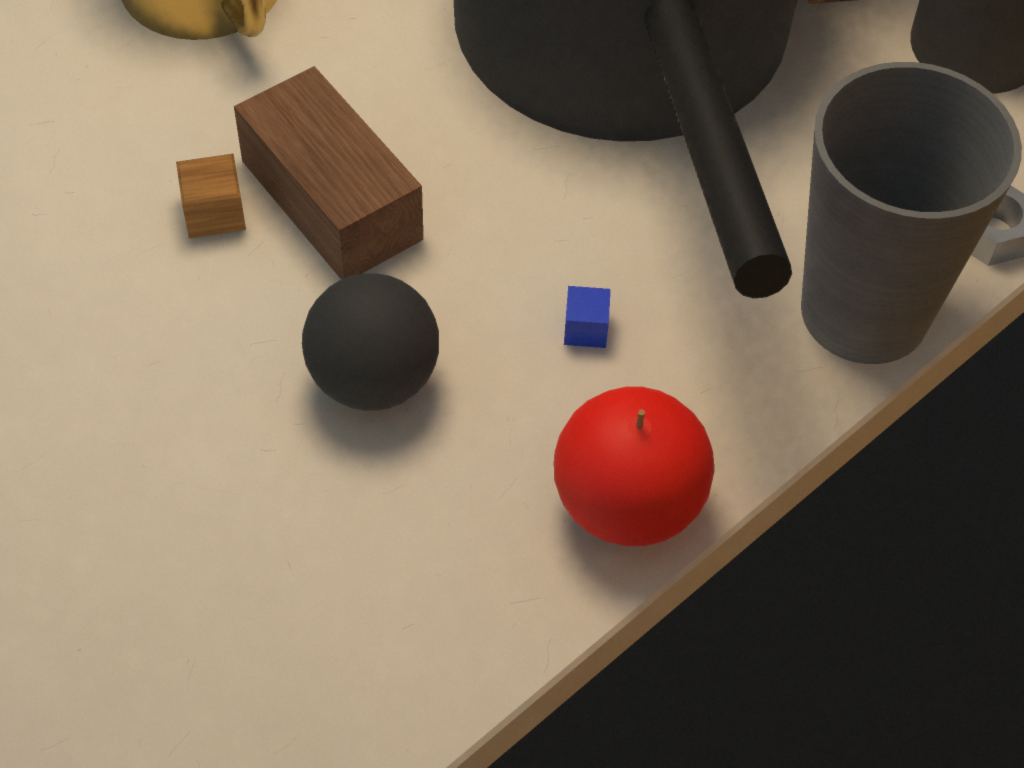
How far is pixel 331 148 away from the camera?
81.0 cm

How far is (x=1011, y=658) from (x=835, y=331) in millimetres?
901

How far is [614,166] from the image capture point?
2.811 ft

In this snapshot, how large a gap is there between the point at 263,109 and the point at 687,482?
0.867ft

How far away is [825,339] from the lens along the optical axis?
796mm

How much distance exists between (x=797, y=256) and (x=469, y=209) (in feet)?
0.490

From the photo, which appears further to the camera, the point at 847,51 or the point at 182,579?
the point at 847,51

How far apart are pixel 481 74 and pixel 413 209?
0.105 meters

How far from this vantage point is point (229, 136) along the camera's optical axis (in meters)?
0.862

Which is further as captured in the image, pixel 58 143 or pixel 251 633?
pixel 58 143

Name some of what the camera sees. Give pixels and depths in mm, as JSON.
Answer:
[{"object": "cup", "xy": [906, 164], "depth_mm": 777}]

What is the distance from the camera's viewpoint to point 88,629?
28.37 inches

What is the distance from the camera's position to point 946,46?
0.873 m

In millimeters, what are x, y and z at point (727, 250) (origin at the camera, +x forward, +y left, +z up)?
(685, -80, 49)

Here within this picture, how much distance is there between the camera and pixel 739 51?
83.6 centimetres

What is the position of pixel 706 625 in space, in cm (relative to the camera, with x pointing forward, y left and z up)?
(160.8, -16.9, -21.0)

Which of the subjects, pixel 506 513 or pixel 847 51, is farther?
pixel 847 51

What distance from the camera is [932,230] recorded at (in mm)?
703
